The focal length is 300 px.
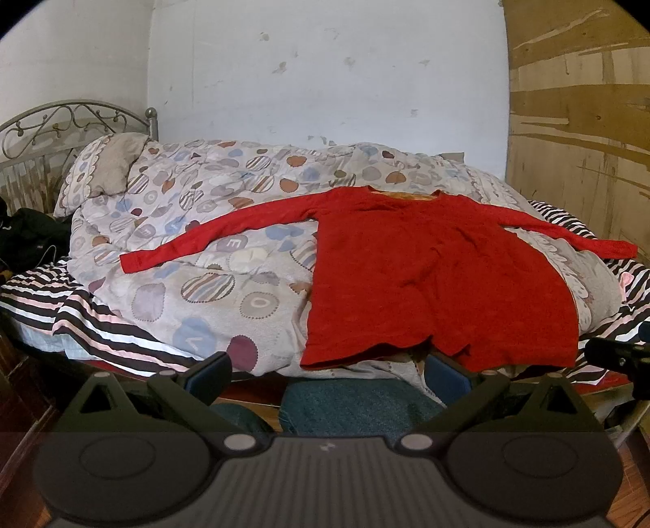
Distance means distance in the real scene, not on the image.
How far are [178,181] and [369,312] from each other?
29.04 inches

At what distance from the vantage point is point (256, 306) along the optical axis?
0.359 m

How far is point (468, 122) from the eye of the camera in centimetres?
148.9

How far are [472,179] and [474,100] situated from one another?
104.1cm

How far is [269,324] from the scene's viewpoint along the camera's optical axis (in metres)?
0.333

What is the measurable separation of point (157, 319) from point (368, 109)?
1.644 metres

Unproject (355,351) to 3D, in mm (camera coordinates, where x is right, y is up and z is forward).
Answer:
(24, -62, 264)

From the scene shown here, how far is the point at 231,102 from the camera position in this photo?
1583 millimetres

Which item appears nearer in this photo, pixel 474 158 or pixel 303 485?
pixel 303 485

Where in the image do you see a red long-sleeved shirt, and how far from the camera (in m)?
(439, 276), 0.366 m

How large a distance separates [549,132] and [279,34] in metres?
1.606

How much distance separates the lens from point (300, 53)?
1.406 metres

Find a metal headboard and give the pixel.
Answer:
[52,129]

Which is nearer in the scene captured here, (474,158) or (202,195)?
(202,195)

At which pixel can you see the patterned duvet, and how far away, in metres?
(206, 287), 0.403 metres

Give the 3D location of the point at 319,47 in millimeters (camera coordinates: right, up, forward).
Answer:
(-53, 1383, 1383)

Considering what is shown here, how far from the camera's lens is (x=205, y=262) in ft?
1.560

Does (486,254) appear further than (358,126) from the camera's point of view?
No

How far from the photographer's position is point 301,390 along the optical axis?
11.30 inches

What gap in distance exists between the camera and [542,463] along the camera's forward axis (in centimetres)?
4.2
